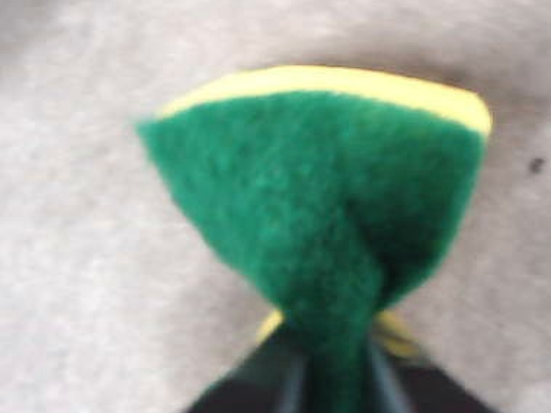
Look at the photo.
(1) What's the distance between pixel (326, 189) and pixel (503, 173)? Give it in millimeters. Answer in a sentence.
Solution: The estimated distance from pixel (503, 173) to pixel (326, 189) is 45mm.
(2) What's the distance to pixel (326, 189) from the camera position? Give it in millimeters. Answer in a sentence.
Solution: The camera is separated from pixel (326, 189) by 113mm.
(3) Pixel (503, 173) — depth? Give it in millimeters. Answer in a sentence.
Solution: In this image, the depth of pixel (503, 173) is roughly 135mm.
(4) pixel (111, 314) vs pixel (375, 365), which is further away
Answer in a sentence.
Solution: Of pixel (111, 314) and pixel (375, 365), the one with the larger depth is pixel (111, 314).
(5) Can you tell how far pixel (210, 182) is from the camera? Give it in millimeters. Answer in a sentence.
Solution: Pixel (210, 182) has a depth from the camera of 124mm.
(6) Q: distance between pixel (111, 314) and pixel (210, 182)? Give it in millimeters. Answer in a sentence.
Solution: Pixel (111, 314) and pixel (210, 182) sit about 51mm from each other.
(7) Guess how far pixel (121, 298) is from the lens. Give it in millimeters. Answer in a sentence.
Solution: Pixel (121, 298) lies at roughly 157mm from the camera.
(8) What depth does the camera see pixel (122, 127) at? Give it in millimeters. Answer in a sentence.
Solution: From where the picture was taken, pixel (122, 127) is about 152mm away.
